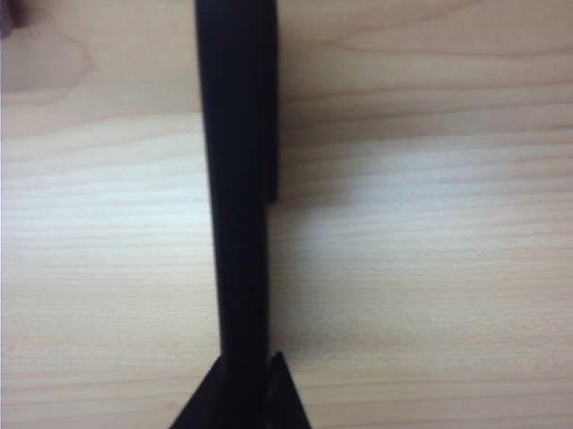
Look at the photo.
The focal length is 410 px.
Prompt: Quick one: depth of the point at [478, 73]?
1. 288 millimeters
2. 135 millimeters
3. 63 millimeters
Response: 2.

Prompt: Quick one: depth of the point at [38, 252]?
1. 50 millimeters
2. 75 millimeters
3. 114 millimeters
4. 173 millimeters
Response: 4.

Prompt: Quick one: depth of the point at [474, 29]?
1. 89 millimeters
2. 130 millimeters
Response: 2.

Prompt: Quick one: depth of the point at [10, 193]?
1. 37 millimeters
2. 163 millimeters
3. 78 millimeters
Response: 2.

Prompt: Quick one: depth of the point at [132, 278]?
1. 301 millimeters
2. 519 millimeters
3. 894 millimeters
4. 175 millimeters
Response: 4.

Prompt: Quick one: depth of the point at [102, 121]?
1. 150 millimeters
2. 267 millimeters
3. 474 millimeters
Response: 1.

